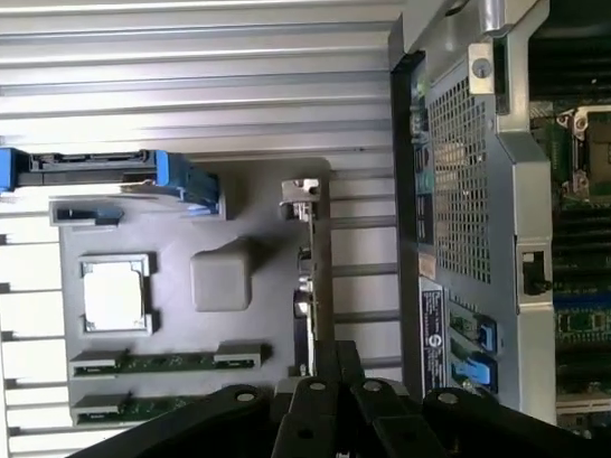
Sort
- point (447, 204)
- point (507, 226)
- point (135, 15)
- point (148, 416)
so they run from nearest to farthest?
point (507, 226)
point (447, 204)
point (148, 416)
point (135, 15)

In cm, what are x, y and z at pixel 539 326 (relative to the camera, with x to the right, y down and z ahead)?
(10.6, 4.4, 19.9)

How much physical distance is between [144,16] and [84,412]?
0.32 m

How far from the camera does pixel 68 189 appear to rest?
0.666ft

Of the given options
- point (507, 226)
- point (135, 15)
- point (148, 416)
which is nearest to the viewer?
point (507, 226)

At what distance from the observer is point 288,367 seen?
35.5 cm

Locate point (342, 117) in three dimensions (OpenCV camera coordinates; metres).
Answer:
(0.031, -0.092, 0.363)

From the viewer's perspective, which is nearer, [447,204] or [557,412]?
[447,204]

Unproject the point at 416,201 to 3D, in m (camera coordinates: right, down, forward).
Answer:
(0.087, -0.022, 0.345)

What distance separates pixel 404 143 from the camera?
0.35 m

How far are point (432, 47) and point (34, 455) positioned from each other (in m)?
0.45

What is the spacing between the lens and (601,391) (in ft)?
1.18

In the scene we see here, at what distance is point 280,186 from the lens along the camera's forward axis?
1.161 feet

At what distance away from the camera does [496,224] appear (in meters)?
0.21

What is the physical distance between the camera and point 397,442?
0.08 m

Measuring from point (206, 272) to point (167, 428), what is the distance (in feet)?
0.42

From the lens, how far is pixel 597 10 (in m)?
0.31

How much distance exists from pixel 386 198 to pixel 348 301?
0.09 meters

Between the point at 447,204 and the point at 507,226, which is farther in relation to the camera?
the point at 447,204

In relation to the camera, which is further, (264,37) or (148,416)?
(264,37)

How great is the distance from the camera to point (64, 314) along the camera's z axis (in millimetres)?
351

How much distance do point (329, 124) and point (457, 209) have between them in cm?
14.2

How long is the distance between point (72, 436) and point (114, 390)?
6.0cm
